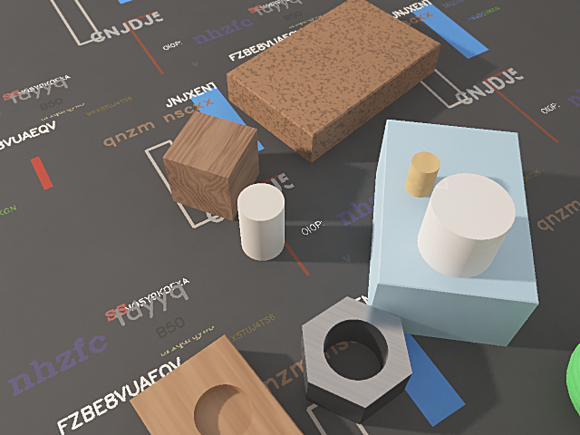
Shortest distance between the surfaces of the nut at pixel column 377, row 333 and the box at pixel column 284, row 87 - 8.8 centimeters
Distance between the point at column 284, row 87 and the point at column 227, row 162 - 6.7 centimeters
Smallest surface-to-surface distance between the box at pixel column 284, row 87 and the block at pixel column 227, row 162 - 2.3 centimeters
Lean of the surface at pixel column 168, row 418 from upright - 90 degrees
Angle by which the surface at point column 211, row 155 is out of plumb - 90 degrees
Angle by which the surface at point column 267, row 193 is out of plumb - 90 degrees
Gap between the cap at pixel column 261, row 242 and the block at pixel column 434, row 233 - 4.0 centimeters
